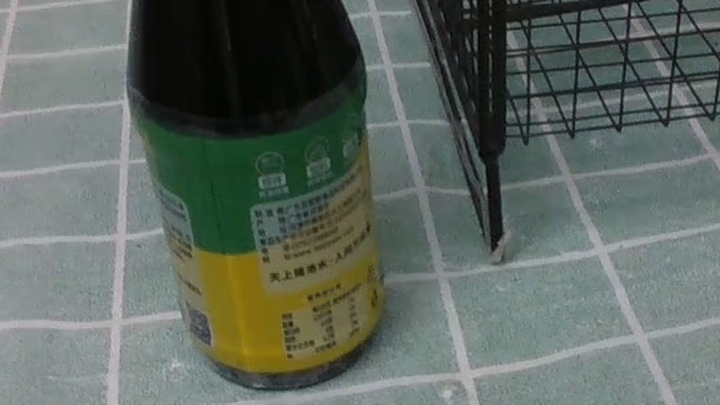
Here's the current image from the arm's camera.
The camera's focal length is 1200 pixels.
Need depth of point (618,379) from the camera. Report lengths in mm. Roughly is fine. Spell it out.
three hundred sixteen millimetres

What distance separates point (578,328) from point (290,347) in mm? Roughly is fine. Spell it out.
eighty-two millimetres

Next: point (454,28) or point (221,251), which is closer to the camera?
point (221,251)

